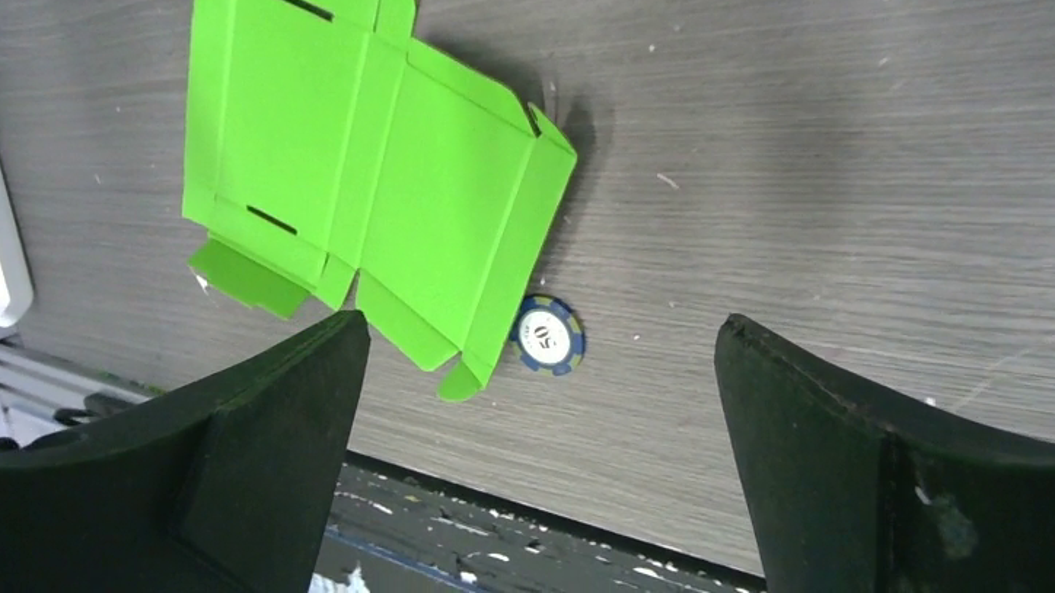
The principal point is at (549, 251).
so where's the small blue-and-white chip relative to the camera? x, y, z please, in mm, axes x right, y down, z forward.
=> -1, 39, 293
